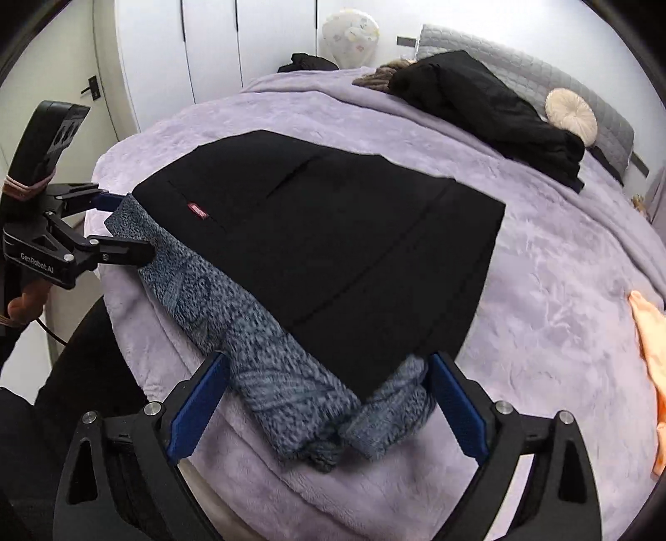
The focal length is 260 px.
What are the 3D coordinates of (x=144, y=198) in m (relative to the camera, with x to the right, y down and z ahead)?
(-0.152, -0.072, 0.166)

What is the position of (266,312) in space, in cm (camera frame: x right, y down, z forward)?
(-2.6, 1.2, 11.0)

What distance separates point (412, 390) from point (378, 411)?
0.018 meters

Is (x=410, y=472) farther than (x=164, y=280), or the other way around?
(x=164, y=280)

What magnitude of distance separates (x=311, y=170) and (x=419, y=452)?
0.189 m

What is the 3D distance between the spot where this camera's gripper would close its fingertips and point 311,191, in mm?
98

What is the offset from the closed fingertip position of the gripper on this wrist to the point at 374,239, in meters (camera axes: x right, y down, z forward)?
(0.024, -0.060, 0.003)

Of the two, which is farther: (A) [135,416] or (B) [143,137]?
(B) [143,137]

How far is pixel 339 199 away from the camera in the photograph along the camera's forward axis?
0.149 m

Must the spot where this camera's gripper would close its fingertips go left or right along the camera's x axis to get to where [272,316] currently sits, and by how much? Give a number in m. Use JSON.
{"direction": "left", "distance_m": 0.024}

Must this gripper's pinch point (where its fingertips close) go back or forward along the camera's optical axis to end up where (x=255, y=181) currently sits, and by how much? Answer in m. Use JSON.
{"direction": "forward", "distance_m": 0.031}

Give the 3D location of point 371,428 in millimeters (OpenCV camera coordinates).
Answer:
(16, 53, 82)

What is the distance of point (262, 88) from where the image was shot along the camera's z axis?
591mm

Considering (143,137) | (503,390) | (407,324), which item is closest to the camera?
(407,324)

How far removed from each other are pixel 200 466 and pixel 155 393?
0.056m

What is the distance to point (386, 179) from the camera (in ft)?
0.516

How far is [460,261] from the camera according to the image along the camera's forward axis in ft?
0.412

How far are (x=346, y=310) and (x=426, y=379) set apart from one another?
0.156ft

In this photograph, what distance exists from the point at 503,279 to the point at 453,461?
14.8cm

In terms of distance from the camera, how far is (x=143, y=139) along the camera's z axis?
41.4cm

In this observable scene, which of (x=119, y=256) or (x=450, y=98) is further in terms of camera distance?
(x=450, y=98)

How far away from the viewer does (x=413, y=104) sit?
0.430 meters

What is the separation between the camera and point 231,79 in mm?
1180

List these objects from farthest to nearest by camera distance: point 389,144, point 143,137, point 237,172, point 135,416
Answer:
1. point 143,137
2. point 389,144
3. point 237,172
4. point 135,416

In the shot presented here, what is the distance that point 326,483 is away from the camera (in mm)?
102

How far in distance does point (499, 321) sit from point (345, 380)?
5.43 inches

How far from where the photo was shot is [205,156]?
0.185 meters
